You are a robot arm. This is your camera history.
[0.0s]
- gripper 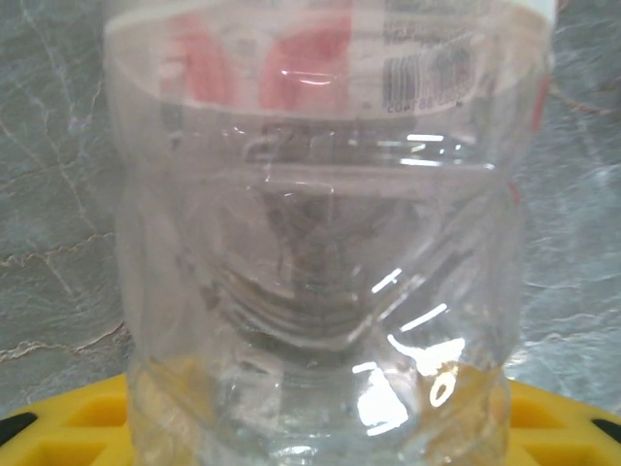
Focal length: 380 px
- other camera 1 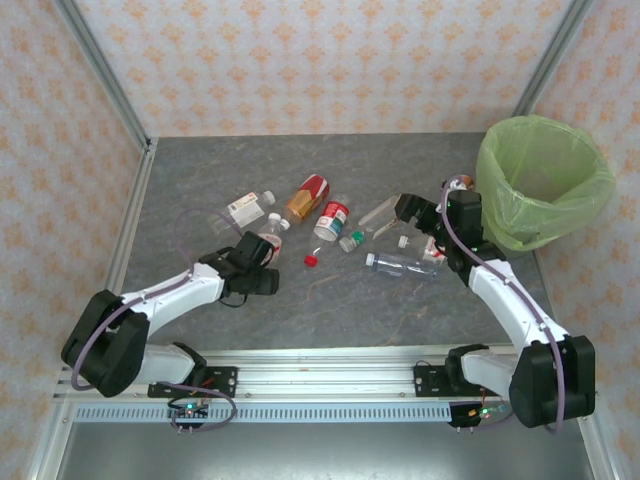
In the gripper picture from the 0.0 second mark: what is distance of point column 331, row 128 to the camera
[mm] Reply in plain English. The camera is separated from point column 331, row 128 by 118 millimeters.
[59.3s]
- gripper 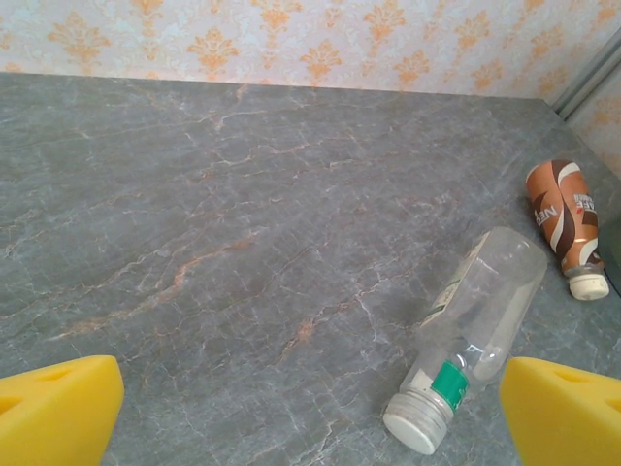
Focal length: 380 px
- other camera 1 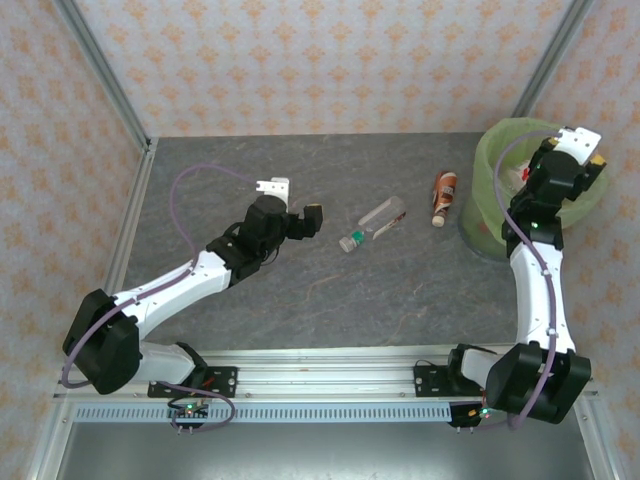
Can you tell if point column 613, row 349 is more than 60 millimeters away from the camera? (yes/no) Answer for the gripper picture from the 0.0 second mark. Yes
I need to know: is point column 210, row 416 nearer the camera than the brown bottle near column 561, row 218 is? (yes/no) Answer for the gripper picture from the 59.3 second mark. Yes
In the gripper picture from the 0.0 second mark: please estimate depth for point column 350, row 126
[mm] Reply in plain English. Point column 350, row 126 is at a depth of 118 millimeters.
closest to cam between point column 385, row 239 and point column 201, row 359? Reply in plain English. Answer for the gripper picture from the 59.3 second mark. In the depth comparison of point column 385, row 239 and point column 201, row 359, the closer one is point column 201, row 359.
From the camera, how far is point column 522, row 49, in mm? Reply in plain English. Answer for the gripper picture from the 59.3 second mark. The scene depth at point column 522, row 49 is 580 millimeters.
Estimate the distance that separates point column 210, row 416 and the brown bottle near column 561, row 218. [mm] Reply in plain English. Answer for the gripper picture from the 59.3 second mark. From point column 210, row 416 to the brown bottle near column 561, row 218 it is 411 millimeters.
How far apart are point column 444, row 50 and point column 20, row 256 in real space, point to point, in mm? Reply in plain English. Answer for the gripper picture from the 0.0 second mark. The distance separating point column 444, row 50 and point column 20, row 256 is roughly 143 millimeters.
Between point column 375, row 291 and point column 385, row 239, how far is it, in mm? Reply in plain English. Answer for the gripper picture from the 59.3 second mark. Between point column 385, row 239 and point column 375, row 291, the distance is 66 millimeters.
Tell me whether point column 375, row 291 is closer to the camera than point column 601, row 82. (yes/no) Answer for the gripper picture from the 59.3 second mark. Yes
